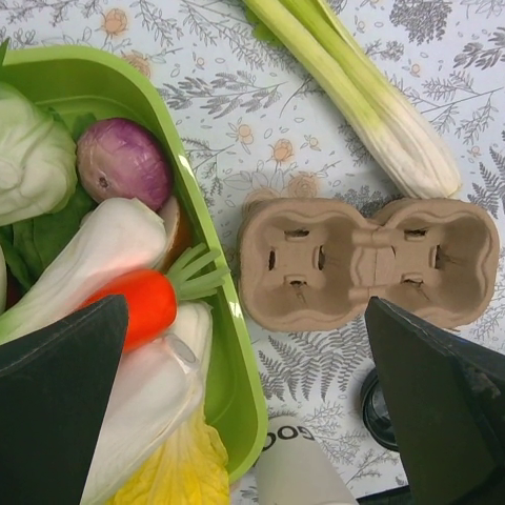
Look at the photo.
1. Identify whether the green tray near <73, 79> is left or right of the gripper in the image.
Left
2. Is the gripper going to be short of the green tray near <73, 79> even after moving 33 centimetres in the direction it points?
No
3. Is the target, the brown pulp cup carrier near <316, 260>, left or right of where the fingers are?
Right
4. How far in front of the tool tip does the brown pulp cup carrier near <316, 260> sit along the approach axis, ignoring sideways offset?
Approx. 0.147 metres
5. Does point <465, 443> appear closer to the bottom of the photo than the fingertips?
Yes
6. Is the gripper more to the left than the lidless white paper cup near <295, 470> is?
Yes
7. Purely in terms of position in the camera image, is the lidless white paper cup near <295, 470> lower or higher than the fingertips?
Lower
